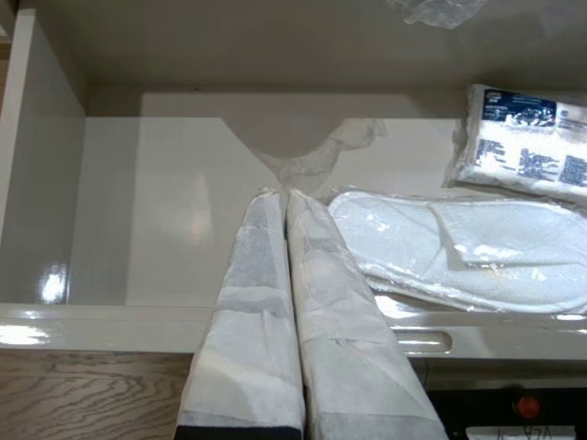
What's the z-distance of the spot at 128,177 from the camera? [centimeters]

54.3 cm

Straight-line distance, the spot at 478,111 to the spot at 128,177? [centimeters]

37.8 cm

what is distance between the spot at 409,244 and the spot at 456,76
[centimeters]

19.7 cm

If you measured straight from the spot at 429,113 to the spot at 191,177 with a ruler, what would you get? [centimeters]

27.4 cm

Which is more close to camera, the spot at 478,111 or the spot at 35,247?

the spot at 35,247

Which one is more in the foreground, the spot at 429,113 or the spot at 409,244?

the spot at 409,244

